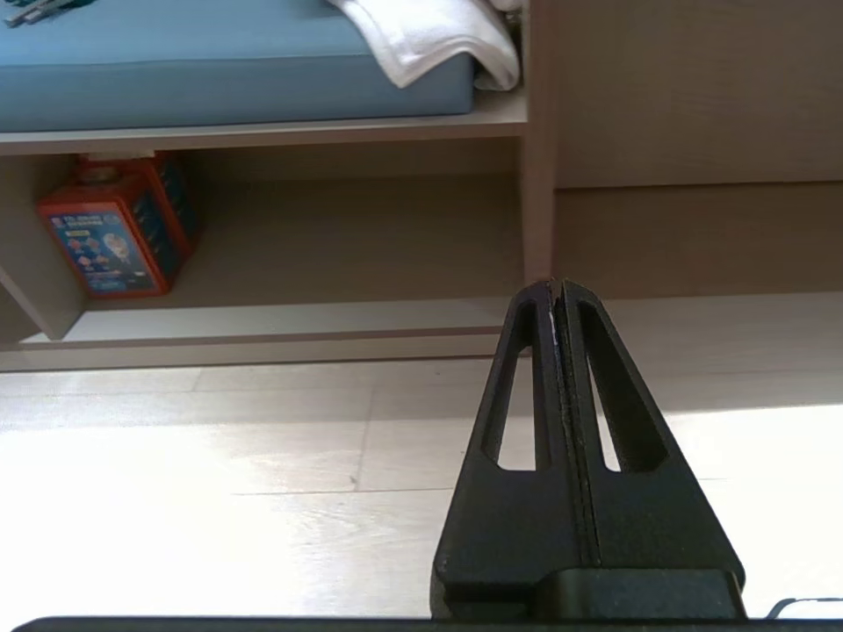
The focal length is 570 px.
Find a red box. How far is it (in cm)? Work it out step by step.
Position in the image: (102, 216)
Edges: (85, 184), (145, 295)
Size in the image = √((145 − 85)² + (295 − 184)²) = 126 px
Physical size ≈ 20.2 cm
Depth = focal length × physical size / size in the image = 570 × 20.2 / 126 = 91.4 cm
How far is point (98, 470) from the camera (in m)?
0.85
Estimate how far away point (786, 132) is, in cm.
126.9
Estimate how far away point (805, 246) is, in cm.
119.9
